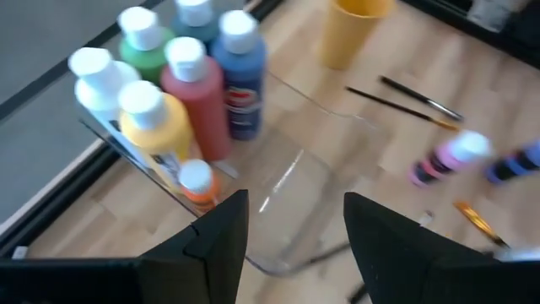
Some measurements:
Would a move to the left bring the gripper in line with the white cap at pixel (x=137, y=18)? yes
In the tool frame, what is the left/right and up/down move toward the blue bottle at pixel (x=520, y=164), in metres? right by 0.284 metres, then down by 0.066 metres
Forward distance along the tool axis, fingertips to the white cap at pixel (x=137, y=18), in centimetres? 14.0 centimetres
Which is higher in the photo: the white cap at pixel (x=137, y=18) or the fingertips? the white cap at pixel (x=137, y=18)
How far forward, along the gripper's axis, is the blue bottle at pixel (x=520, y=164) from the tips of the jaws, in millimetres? 204 millimetres
